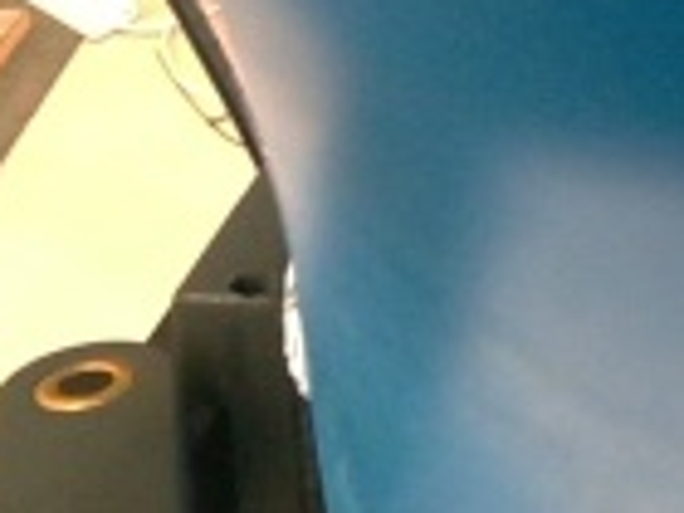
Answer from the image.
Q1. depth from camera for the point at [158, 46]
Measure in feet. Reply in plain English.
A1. It's 5.5 feet away.

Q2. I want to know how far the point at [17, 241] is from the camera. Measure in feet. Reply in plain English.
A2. The depth is 4.6 feet.

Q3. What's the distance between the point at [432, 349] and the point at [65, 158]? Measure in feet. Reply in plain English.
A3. Around 4.9 feet, point to point.

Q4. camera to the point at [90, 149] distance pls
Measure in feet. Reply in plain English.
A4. Maybe 5.0 feet.

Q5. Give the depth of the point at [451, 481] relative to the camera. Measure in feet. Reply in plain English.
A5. Maybe 0.2 feet.

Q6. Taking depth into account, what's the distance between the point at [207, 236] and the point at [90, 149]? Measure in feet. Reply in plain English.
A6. Estimated: 0.9 feet.

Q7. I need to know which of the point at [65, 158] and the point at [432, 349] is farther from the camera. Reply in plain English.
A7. The point at [65, 158] is farther.

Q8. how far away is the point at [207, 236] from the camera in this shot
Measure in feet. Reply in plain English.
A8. Somewhere near 4.5 feet.

